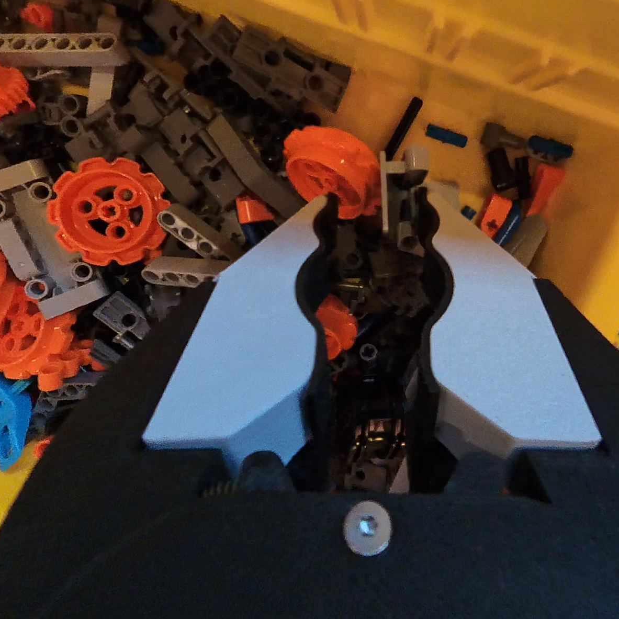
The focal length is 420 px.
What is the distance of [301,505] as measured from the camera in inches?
2.30

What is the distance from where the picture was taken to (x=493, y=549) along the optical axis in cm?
5.1

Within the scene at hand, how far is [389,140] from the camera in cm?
14.9

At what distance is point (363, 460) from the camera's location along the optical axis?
0.167 m

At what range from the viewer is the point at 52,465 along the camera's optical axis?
7.3 centimetres

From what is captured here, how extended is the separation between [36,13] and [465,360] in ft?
0.619

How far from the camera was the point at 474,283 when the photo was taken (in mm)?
88

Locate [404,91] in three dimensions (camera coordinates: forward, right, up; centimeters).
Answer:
(13.8, 3.6, 8.0)

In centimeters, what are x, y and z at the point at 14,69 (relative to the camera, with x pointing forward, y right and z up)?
(15.6, -10.1, 8.7)

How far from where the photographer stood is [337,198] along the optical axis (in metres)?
0.128

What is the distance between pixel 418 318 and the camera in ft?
0.525

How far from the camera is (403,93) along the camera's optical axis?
0.456 ft

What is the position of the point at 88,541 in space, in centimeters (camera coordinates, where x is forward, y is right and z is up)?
(6.5, -2.6, -2.7)
